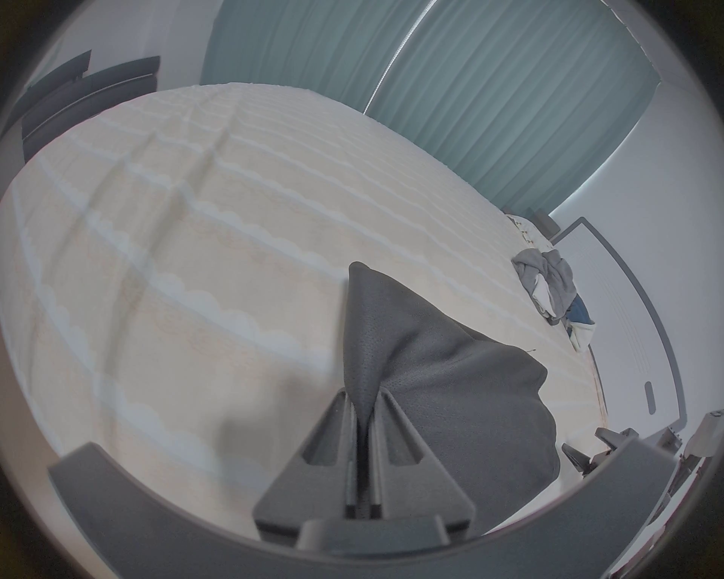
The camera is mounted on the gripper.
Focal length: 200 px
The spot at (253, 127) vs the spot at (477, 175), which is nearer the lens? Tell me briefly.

The spot at (253, 127) is nearer.

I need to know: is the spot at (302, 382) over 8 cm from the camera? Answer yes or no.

yes

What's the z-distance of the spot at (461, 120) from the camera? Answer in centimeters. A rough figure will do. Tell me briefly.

I'd estimate 98 cm.

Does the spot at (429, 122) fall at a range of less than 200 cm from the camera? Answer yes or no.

yes

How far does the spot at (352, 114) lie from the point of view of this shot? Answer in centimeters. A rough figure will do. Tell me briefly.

It's 72 cm away.

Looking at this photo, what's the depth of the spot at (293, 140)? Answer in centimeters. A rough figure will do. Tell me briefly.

The camera is 28 cm from the spot at (293, 140).

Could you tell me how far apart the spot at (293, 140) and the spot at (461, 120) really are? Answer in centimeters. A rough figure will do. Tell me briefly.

Roughly 140 cm in a straight line.

